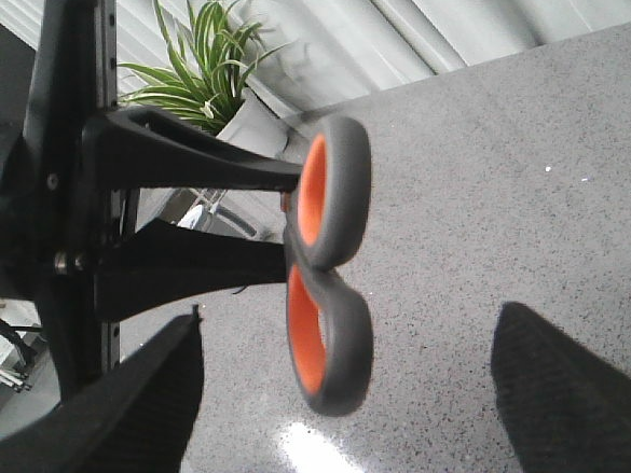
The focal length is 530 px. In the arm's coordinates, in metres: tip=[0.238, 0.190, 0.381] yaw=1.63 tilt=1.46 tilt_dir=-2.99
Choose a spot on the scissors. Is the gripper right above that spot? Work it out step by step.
Scissors: pixel (327, 208)
Where the gripper would land: (352, 346)
Error right in the picture ~ 0.011 m (measured parallel to the ground, though from here the point appears left of the landing spot)
Error up in the picture ~ 0.023 m
Picture right, in the arm's axes = (cos(yaw), sin(yaw)) = (cos(1.63), sin(1.63)) = (-0.059, 0.998)
Picture up, in the arm's axes = (-sin(yaw), cos(yaw)) = (-0.998, -0.059)
Move = error right * picture right + error up * picture up = 0.011 * (-0.059, 0.998) + 0.023 * (-0.998, -0.059) = (-0.024, 0.010) m
Target = tip + move = (0.238, 0.190) + (-0.024, 0.010) = (0.214, 0.200) m
Length of the move = sqrt((-0.024)**2 + 0.010**2) = 0.026 m
Lined up (within 0.02 m)? 0.026 >= 0.02, so no
